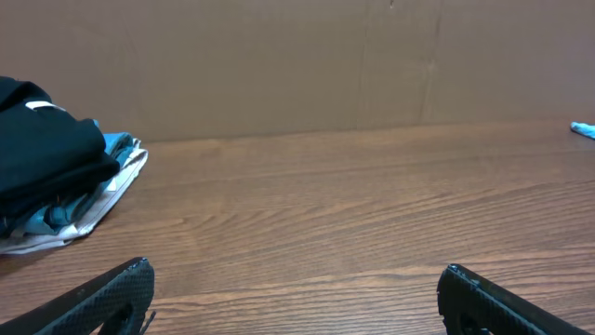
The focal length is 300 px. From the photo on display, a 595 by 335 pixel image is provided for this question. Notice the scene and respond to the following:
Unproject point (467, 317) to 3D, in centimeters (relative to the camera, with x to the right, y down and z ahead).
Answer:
(4.6, 4.0, 8.1)

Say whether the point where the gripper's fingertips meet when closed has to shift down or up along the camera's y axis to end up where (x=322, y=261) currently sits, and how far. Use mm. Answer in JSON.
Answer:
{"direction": "down", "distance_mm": 65}

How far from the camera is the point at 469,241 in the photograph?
1.147 ft

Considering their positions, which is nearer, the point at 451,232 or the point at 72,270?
the point at 72,270

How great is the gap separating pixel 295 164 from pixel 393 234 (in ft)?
0.692

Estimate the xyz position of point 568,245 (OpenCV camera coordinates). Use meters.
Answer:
(0.310, 0.087, 0.343)

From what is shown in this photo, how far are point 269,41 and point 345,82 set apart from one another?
0.535 ft

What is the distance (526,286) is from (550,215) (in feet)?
0.495

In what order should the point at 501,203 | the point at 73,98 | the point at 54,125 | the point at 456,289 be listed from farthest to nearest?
the point at 73,98 > the point at 501,203 > the point at 54,125 > the point at 456,289

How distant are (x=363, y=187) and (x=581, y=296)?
0.256 metres

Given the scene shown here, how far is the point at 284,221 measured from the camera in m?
0.381

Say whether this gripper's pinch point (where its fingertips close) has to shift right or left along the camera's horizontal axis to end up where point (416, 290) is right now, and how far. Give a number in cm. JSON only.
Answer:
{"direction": "right", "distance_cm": 11.6}

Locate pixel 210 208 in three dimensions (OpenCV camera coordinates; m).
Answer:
(-0.118, 0.053, 0.404)

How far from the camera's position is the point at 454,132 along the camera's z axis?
0.624 meters

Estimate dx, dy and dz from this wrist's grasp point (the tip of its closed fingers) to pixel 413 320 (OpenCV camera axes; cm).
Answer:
(10.2, 10.0, 16.9)

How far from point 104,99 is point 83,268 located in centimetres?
35.0

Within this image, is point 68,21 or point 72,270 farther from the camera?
point 68,21

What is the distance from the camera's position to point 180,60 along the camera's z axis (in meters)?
0.528

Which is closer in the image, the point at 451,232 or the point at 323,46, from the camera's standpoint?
the point at 451,232

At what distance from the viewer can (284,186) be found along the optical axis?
1.482 ft

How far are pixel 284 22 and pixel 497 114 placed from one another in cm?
51.1

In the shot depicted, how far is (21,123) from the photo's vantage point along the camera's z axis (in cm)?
31.8

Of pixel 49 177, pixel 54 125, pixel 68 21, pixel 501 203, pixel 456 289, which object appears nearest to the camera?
pixel 456 289

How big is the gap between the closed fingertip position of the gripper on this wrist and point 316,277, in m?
0.224

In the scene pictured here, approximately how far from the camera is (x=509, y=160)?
0.518 metres

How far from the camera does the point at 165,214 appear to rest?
0.395m

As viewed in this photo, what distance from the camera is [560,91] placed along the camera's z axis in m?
0.661
